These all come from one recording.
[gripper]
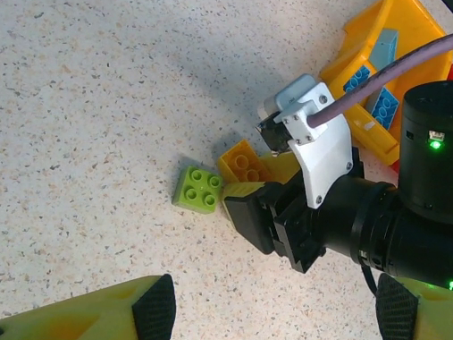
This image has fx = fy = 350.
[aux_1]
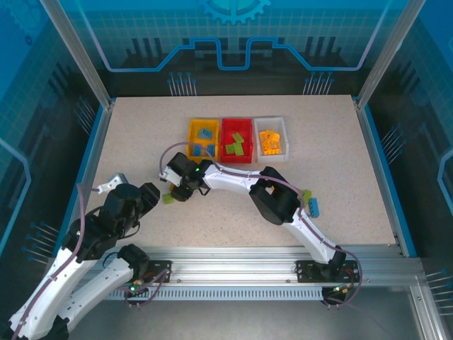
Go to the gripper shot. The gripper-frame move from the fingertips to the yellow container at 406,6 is fifteen centimetres to the right, six centimetres up and thirty-nine centimetres forward.
